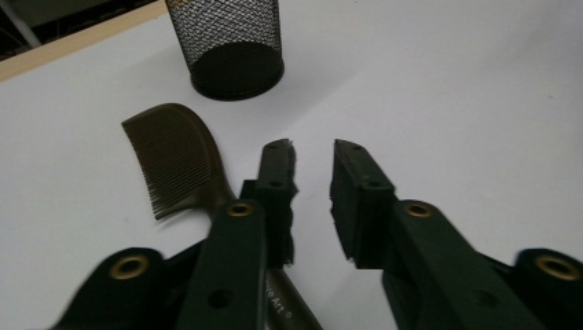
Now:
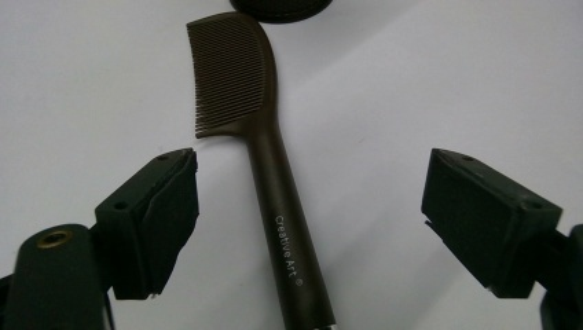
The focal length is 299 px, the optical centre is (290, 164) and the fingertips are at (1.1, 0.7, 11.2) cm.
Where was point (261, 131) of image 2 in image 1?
[217, 195]
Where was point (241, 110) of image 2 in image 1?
[192, 184]
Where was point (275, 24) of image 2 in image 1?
[232, 101]
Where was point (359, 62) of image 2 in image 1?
[306, 128]
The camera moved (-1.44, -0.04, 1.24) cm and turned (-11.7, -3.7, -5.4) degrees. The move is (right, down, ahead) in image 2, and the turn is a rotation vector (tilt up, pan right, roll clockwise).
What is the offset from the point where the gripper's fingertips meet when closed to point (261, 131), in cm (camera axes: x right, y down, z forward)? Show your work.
Same point in image 1: (217, 195)
Lens distortion: small
Without the rotation = (217, 195) rotated by (11.7, 3.7, 5.4) degrees = (237, 128)
Disparity in x = 237 − 261 = -24 px
Pixels from centre = 237 − 290 = -53 px
Depth = (focal length × move right − pixels from centre × move ahead) ÷ disparity = (299 × (-1.44) − (-53) × 1.24) ÷ (-24) = (-430.56 − (-65.72)) ÷ (-24) = -364.84 ÷ (-24) = 15.2 cm
Right of the camera = (x − centre x) × depth ÷ focal length = (261 − 290) × 15.2 ÷ 299 = -1.5 cm
Down from the camera = (y − centre y) × depth ÷ focal length = (131 − 164) × 15.2 ÷ 299 = -1.7 cm
From the fingertips = (right, down, depth) − fingertips = (-1.5, -1.7, 15.2) − (1.1, 0.7, 11.2) = (-2.6, -2.4, 4.0) cm
Between the fingers? no
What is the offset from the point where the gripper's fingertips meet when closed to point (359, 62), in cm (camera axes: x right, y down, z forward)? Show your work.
Same point in image 1: (306, 128)
Lens distortion: small
Without the rotation = (306, 128) rotated by (11.7, 3.7, 5.4) degrees = (333, 66)
Disparity in x = 333 − 359 = -26 px
Pixels from centre = 333 − 290 = 43 px
Depth = (focal length × move right − pixels from centre × move ahead) ÷ disparity = (299 × (-1.44) − 43 × 1.24) ÷ (-26) = (-430.56 − 53.32) ÷ (-26) = -483.88 ÷ (-26) = 18.6 cm
Right of the camera = (x − centre x) × depth ÷ focal length = (359 − 290) × 18.6 ÷ 299 = 4.3 cm
Down from the camera = (y − centre y) × depth ÷ focal length = (62 − 164) × 18.6 ÷ 299 = -6.3 cm
From the fingertips = (right, down, depth) − fingertips = (4.3, -6.3, 18.6) − (1.1, 0.7, 11.2) = (3.2, -7.0, 7.4) cm
Between the fingers? no
